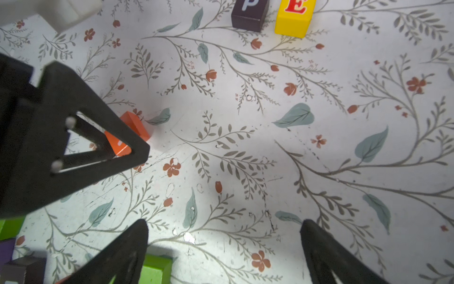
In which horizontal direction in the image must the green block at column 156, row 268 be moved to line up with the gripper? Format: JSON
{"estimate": "right"}
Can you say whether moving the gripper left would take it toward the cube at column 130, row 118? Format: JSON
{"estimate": true}
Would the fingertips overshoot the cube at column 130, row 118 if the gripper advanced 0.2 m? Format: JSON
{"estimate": true}
